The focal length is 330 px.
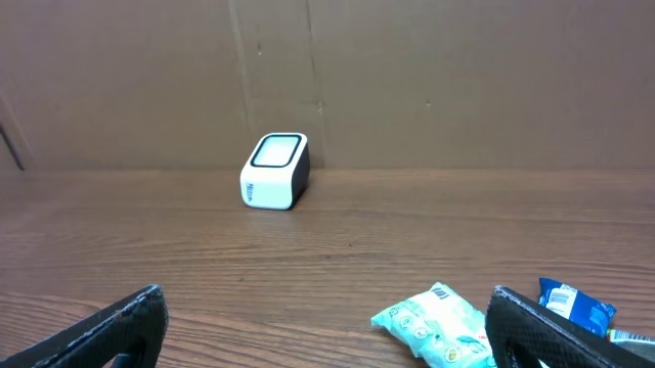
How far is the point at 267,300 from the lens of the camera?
0.352 meters

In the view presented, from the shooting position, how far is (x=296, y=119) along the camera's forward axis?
2.083 ft

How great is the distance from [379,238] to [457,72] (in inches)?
12.06

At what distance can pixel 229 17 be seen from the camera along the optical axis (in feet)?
1.923

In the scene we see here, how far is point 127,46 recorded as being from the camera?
2.166 feet

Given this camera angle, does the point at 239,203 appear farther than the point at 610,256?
Yes

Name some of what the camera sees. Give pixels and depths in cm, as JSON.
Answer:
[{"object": "mint-green pack", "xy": [435, 324], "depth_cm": 25.9}, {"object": "blue bar", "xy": [573, 301], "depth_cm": 26.8}, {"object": "scanner", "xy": [275, 171], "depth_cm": 51.2}, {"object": "brown cardboard wall", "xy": [430, 83], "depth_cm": 54.8}]

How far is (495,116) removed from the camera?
54.4 centimetres

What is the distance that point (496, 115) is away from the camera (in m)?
0.543

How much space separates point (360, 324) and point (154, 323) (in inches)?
10.03

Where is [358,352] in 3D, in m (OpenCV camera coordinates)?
(0.030, 0.147, 0.286)

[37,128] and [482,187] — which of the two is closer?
[482,187]

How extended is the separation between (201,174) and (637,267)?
698 mm

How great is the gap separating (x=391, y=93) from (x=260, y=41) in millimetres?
251

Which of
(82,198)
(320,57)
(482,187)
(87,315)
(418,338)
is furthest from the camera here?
(82,198)

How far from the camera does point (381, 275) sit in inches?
14.52

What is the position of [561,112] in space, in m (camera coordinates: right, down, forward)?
(0.374, -0.110, 0.519)

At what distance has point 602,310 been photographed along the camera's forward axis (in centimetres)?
26.5
